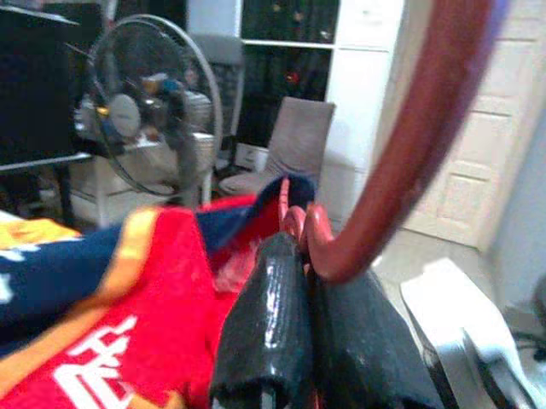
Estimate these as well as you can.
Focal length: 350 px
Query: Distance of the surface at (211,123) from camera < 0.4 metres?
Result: No
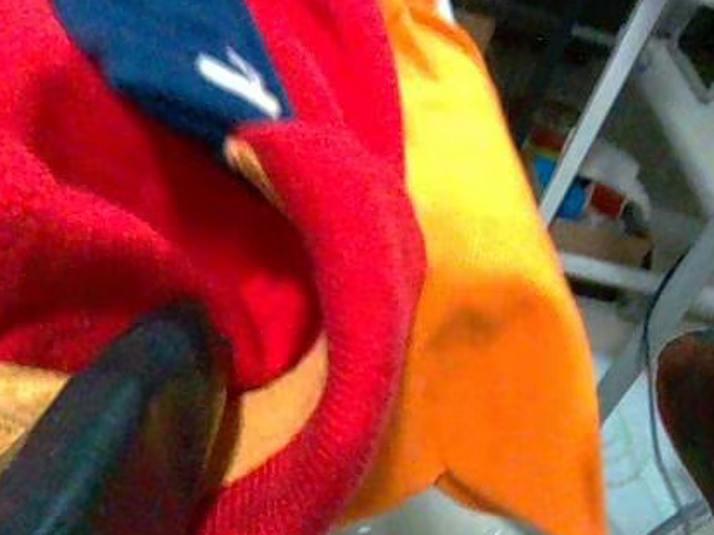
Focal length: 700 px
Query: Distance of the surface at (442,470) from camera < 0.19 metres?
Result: Yes
